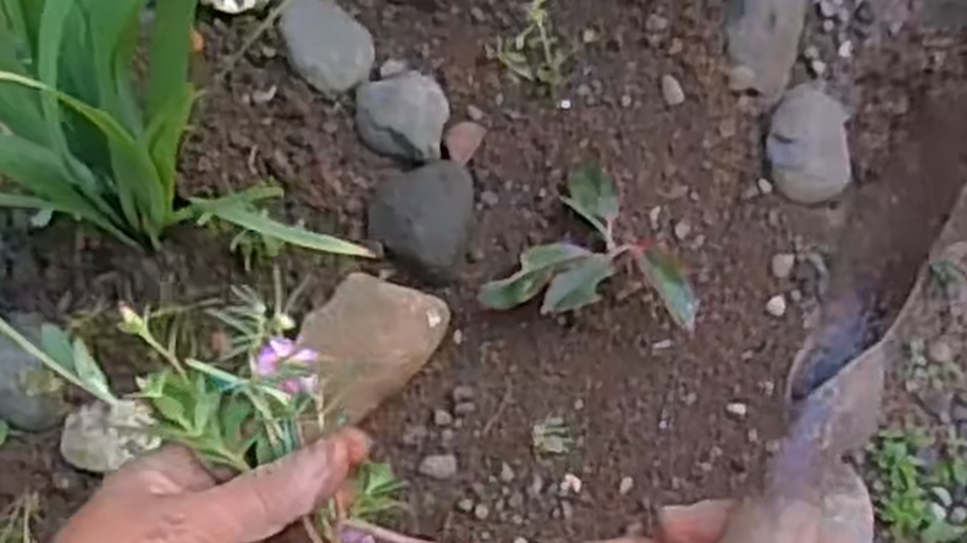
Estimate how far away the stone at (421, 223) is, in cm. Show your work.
Edges: (436, 160), (436, 284)
Actual size ≈ 9.7 cm
Apparent size = 284 - 160 = 124 px
Focal length ≈ 1070 px
Distance = focal length · actual size / apparent size = 1070 · 9.7 / 124 = 83.7 cm
